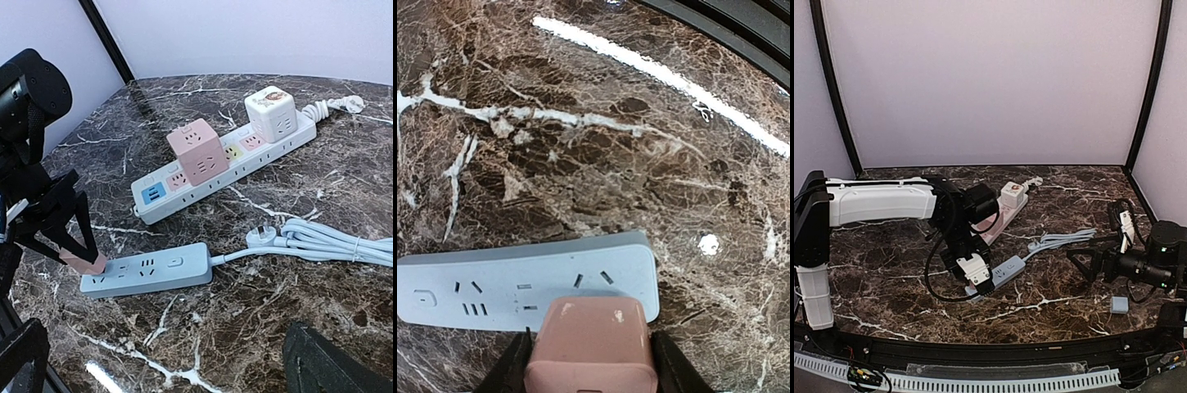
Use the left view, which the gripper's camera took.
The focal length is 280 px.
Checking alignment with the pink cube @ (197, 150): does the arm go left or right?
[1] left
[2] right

[2] right

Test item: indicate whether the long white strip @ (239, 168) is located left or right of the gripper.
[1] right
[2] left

[1] right

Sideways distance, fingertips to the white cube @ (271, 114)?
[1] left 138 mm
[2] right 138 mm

[2] right 138 mm

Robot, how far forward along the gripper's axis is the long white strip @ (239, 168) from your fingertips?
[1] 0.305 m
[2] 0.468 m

[1] 0.305 m

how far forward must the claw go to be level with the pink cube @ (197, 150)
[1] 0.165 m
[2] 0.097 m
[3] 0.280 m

[3] 0.280 m

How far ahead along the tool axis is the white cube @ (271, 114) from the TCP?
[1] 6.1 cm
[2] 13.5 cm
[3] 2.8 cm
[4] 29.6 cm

[4] 29.6 cm

